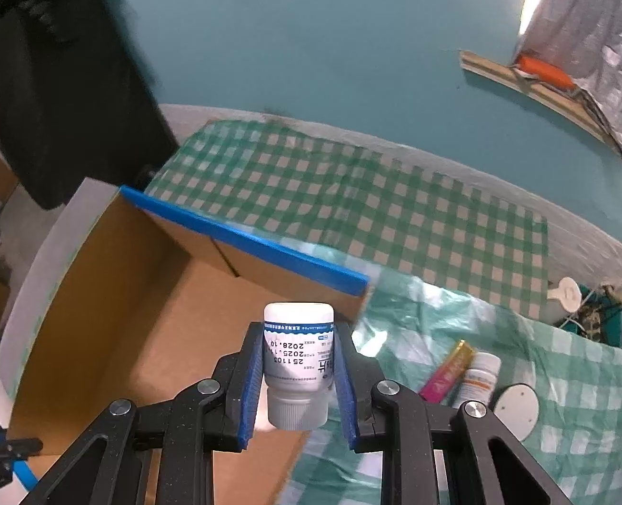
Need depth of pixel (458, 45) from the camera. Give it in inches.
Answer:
16.6
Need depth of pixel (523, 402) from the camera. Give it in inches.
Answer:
7.4
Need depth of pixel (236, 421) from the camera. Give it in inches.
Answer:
2.6
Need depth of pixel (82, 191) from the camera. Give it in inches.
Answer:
14.6
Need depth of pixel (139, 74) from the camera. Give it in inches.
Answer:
31.0
